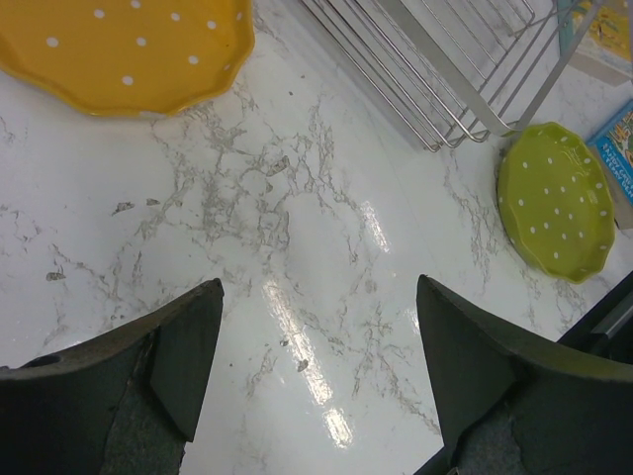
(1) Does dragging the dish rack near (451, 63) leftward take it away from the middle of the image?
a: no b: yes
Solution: a
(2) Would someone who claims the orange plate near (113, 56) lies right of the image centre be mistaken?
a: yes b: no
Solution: a
